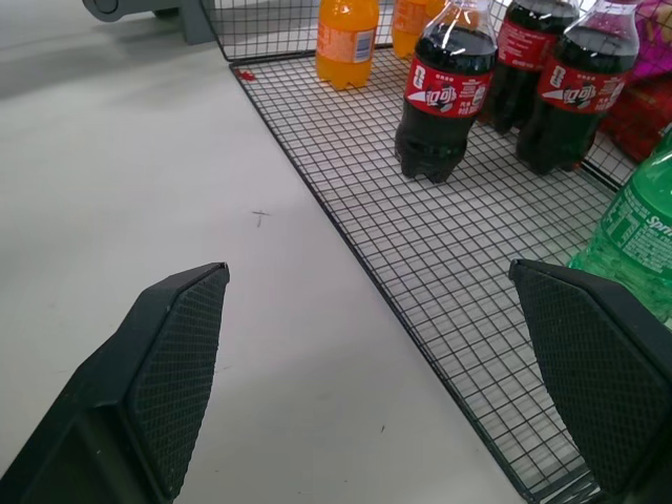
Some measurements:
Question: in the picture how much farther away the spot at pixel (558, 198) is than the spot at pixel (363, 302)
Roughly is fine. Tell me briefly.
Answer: Roughly 91 mm farther from the camera.

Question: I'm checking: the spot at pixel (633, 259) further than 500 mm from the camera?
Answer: No

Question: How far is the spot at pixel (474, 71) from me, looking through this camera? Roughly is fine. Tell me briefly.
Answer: Looks like 288 mm.

